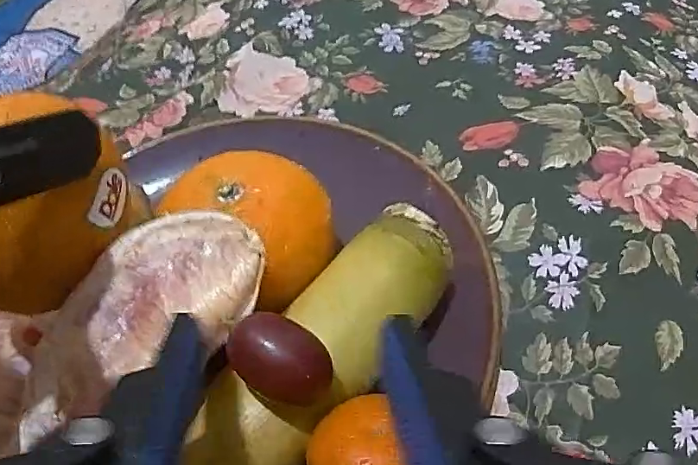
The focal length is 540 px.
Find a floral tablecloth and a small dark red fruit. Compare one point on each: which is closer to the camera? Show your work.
Floral tablecloth: pixel (650, 147), depth ≈ 20.9 cm
Small dark red fruit: pixel (280, 357), depth ≈ 11.5 cm
Depths: 11.5 < 20.9
Answer: small dark red fruit
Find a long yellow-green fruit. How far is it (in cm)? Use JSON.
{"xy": [356, 286], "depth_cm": 14.8}
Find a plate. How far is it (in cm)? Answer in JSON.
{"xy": [473, 313], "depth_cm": 15.6}
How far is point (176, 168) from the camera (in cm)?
23.7
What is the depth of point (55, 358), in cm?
12.5
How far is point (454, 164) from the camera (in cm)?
22.4
